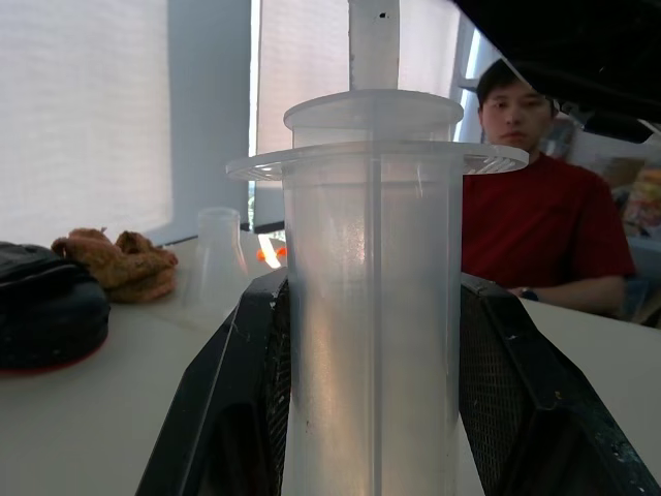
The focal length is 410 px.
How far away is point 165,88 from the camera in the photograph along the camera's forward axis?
0.876 meters

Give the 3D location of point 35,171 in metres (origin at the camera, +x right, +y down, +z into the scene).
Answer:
(-0.516, -0.141, 0.700)

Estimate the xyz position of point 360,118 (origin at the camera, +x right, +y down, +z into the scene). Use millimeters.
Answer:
(6, -26, 78)

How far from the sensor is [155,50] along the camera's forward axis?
83.7cm

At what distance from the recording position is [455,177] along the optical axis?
8.0 centimetres

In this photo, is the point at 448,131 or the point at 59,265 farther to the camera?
the point at 59,265

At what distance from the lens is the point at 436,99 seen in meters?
0.078

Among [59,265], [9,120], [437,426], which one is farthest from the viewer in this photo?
[9,120]

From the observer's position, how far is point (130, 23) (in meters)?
0.783

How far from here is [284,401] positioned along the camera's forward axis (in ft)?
0.265

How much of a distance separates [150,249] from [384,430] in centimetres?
56.6

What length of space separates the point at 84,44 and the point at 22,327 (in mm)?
591

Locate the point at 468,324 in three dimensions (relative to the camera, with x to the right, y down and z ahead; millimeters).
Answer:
(28, 15, 82)

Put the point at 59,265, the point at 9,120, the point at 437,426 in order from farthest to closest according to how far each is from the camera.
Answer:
the point at 9,120 > the point at 59,265 > the point at 437,426

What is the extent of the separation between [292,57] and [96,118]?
0.597m

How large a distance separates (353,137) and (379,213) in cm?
1.7

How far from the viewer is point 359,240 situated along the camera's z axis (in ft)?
0.255

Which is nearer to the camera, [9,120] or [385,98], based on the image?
[385,98]

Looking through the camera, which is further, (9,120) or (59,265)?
(9,120)

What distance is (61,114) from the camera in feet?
2.351

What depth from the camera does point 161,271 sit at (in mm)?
541

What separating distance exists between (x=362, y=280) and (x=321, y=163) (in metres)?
0.024

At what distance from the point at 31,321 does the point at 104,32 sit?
0.623 meters
